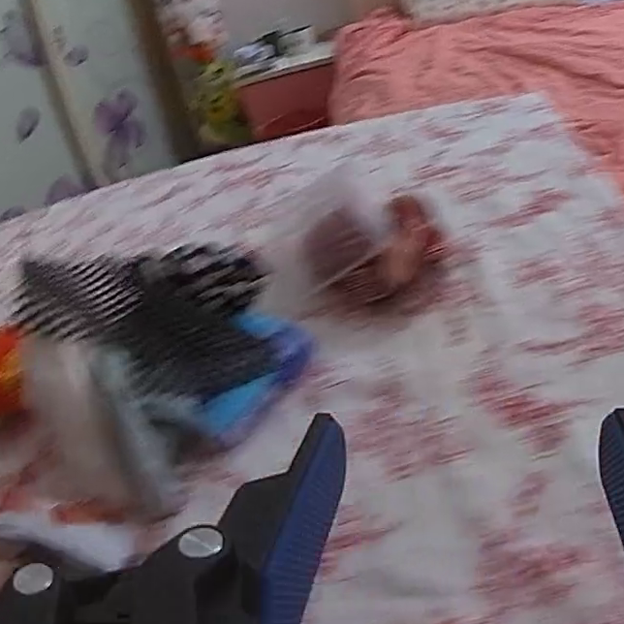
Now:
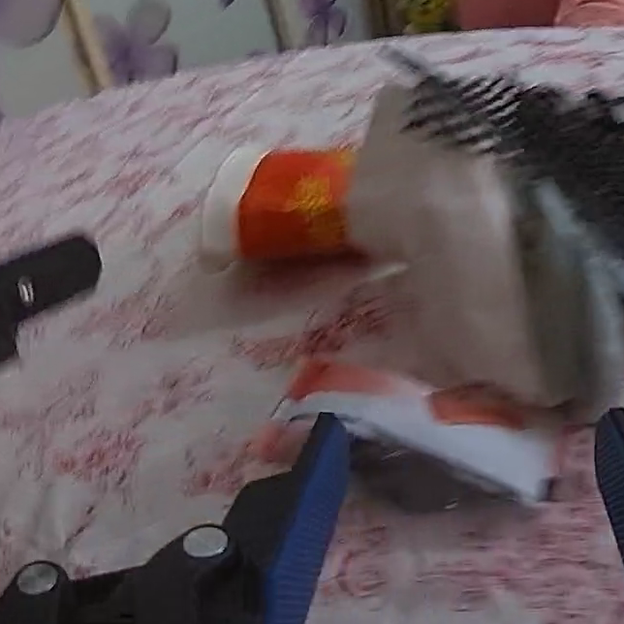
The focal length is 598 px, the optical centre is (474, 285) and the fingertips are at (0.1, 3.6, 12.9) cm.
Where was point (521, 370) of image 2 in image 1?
[112, 484]
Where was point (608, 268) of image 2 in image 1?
[149, 406]
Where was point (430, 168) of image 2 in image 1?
[36, 353]
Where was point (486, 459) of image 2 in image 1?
[88, 546]
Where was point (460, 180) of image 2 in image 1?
[53, 359]
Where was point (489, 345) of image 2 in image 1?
[86, 470]
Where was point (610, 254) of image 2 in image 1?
[163, 391]
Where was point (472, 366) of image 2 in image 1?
[86, 485]
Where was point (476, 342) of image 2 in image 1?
[79, 469]
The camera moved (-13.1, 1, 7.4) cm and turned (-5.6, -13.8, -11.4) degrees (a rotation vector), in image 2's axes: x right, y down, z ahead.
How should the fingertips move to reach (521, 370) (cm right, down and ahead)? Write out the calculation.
In image 1: (112, 484)
Lens distortion: too large to triangulate
Depth by eye ≈ 18.5 cm
Right of the camera = (x − centre x) × depth ÷ focal length = (521 − 474) × 18.5 ÷ 598 = 1.5 cm
Down from the camera = (y − centre y) × depth ÷ focal length = (370 − 285) × 18.5 ÷ 598 = 2.6 cm
From the fingertips = (right, down, depth) − fingertips = (1.5, 2.6, 18.5) − (0.1, 3.6, 12.9) = (1.4, -1.0, 5.6) cm
Between the fingers? no
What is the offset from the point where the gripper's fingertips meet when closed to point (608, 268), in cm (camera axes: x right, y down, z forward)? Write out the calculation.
In image 1: (149, 406)
Lens distortion: too large to triangulate
Depth by eye ≈ 18.6 cm
Right of the camera = (x − centre x) × depth ÷ focal length = (608 − 474) × 18.6 ÷ 598 = 4.2 cm
Down from the camera = (y − centre y) × depth ÷ focal length = (268 − 285) × 18.6 ÷ 598 = -0.5 cm
From the fingertips = (right, down, depth) − fingertips = (4.2, -0.5, 18.6) − (0.1, 3.6, 12.9) = (4.1, -4.1, 5.7) cm
Between the fingers? no
